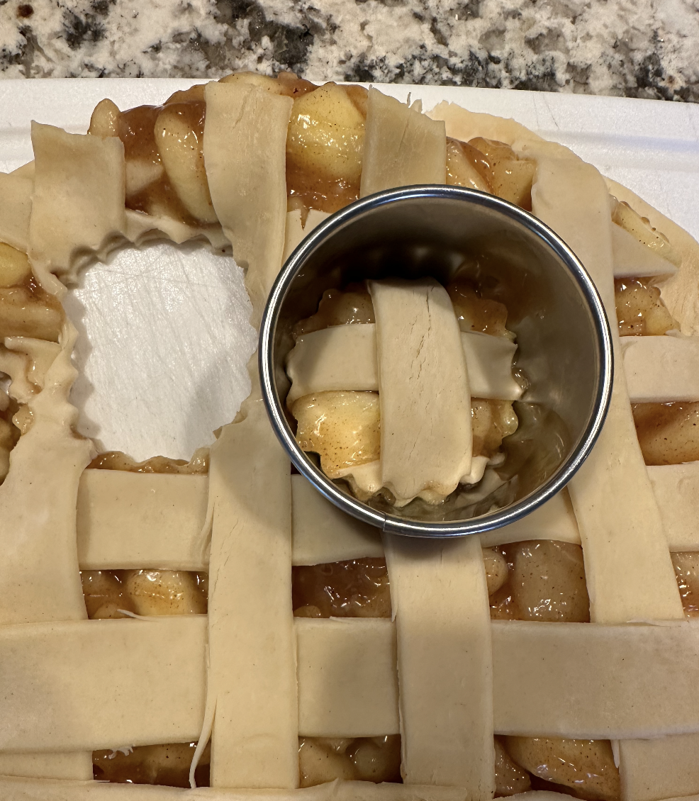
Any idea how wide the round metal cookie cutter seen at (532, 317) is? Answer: 70 millimeters
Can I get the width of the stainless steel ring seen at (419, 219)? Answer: 66 millimeters
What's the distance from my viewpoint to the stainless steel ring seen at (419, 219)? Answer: 175 millimeters
